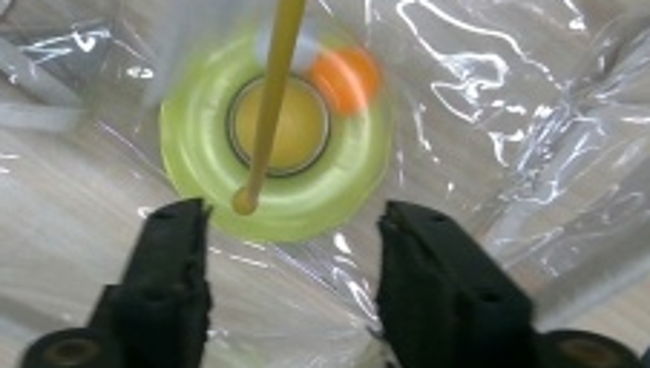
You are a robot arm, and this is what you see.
please estimate depth for the spot at pixel [156, 1]
(Unit: millimeters) 266 millimeters
Distance from camera: which is greater, the spot at pixel [455, 113] or the spot at pixel [404, 297]? The spot at pixel [455, 113]
What is the depth value of the spot at pixel [41, 300] in millimeters? 276 millimeters
Give me the direct distance from the spot at pixel [406, 21] to the spot at pixel [404, 297]. (Unit: millimeters) 209 millimeters
What is the depth value of the spot at pixel [21, 286] in millimeters? 274 millimeters
Could you work out the distance between the spot at pixel [21, 286] and the spot at pixel [314, 329] in millimeters? 140 millimeters
